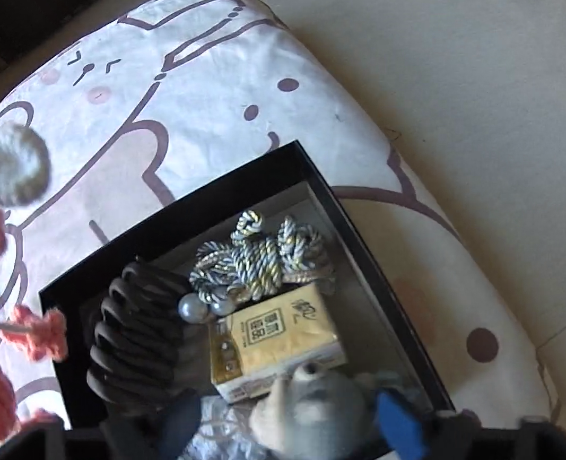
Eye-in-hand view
Q: ok so the surface at x=192, y=315 and the surface at x=145, y=77, which one is further away from the camera in this shot
A: The surface at x=145, y=77
Q: Range to the surface at x=373, y=283?
A: 21.1 centimetres
Q: What distance is the surface at x=351, y=279 from the camera at?
A: 24.3 centimetres
Q: What's the distance to the surface at x=230, y=159 from the camera position?
A: 31.5 centimetres
Q: How far does the surface at x=129, y=40 lie from the point of view of this shot?
A: 44.3 centimetres
Q: If you stretched a string from the surface at x=145, y=77 straight to the surface at x=129, y=40, how long would it be?
A: 10.5 centimetres
